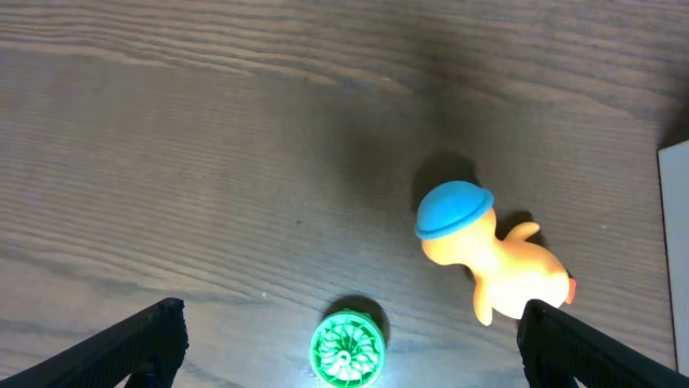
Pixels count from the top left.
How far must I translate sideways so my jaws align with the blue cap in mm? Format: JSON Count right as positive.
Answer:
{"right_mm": 68}
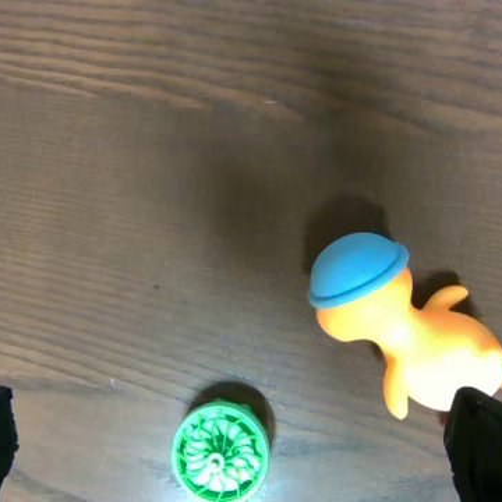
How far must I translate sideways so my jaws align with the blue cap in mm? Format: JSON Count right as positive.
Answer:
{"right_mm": 66}
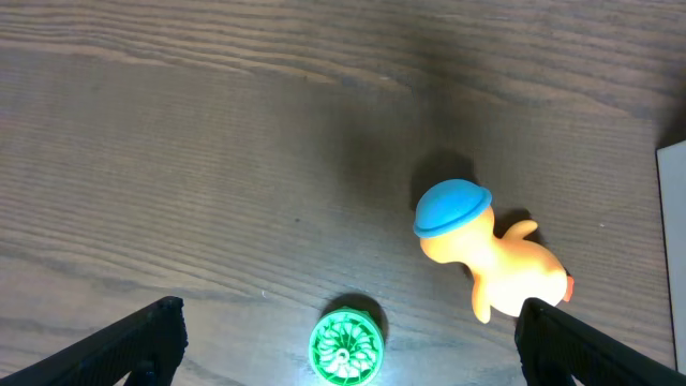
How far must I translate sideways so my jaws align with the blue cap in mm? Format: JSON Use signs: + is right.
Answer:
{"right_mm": 67}
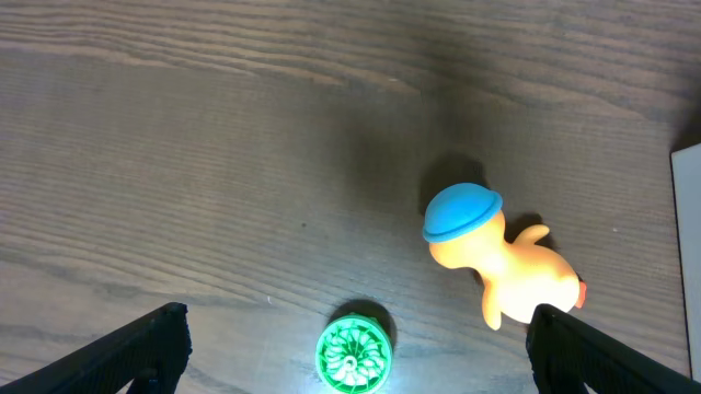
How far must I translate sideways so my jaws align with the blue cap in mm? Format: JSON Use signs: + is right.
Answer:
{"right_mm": 68}
